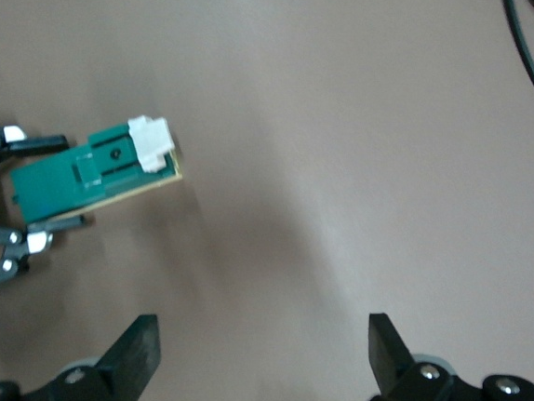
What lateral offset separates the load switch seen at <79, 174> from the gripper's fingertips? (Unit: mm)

145 millimetres to the left

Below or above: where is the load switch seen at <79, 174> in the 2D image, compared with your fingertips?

above

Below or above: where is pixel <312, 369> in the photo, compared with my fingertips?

below

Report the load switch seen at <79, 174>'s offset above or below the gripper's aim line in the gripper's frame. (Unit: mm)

65 millimetres up

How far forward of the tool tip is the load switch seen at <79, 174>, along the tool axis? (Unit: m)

0.117 metres

